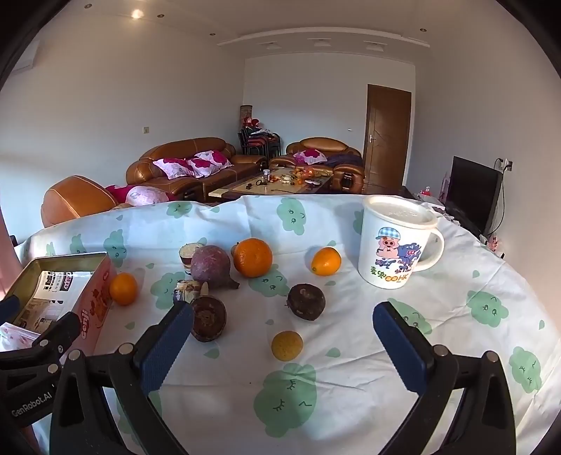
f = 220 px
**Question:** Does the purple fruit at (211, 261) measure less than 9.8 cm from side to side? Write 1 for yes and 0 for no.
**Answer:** 1

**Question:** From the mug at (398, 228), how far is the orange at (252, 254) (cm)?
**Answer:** 16.5

